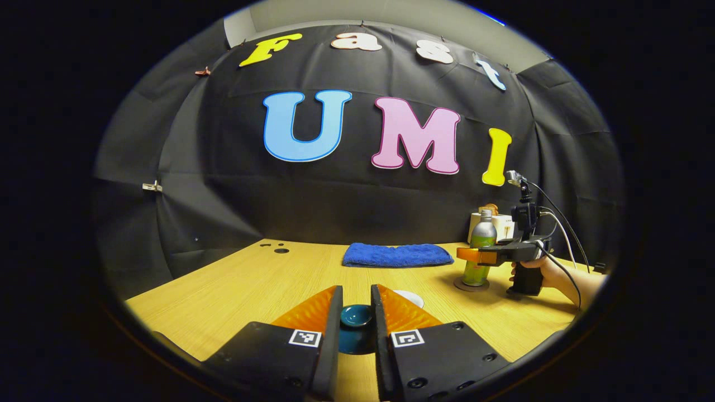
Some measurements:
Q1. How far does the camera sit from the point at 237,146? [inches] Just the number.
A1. 21.7

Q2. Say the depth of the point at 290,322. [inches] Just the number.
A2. 2.7

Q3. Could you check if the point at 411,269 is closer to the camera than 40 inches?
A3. Yep

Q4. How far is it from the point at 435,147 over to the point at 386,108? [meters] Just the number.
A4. 0.262

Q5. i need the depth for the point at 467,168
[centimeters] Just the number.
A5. 65.9

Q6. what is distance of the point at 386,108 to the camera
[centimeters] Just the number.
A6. 58.6

